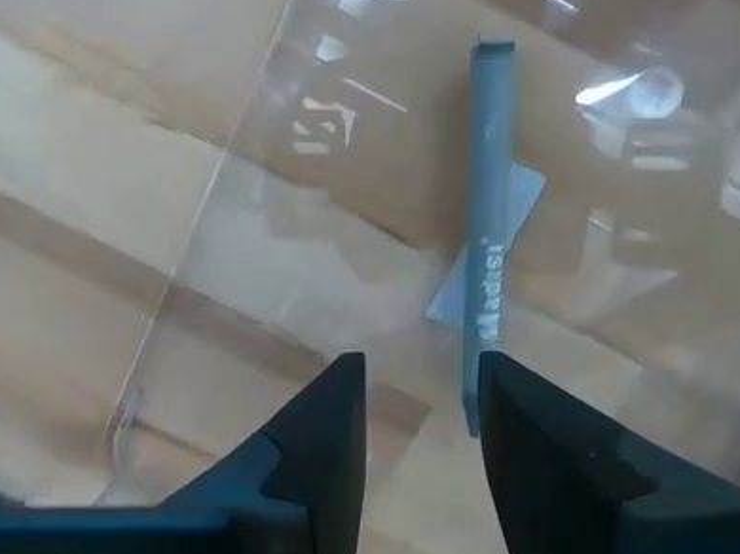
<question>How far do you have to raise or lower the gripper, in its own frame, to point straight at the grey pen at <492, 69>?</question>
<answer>5.1 centimeters up</answer>
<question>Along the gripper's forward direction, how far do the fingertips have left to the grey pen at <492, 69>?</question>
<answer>3.3 centimeters</answer>
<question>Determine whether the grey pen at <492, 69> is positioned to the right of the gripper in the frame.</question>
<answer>Yep</answer>
